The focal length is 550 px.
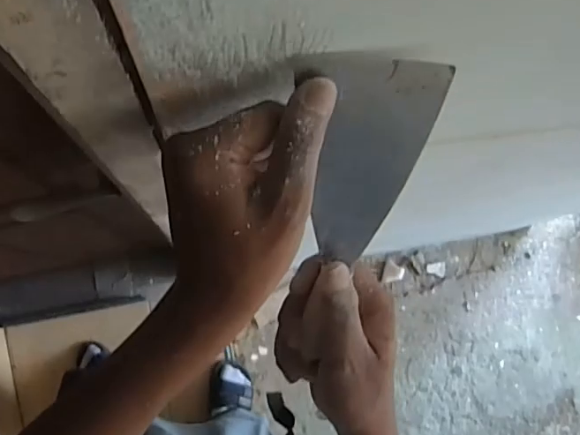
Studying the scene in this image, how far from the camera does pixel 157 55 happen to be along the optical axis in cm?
18.5

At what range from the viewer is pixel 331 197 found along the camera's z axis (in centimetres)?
25.8

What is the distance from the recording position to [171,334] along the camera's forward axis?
0.825 feet

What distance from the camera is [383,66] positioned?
0.730ft

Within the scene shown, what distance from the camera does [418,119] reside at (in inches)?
9.46

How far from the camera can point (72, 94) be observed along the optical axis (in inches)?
7.97

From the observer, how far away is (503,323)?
5.678ft

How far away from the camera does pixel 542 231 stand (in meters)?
1.82
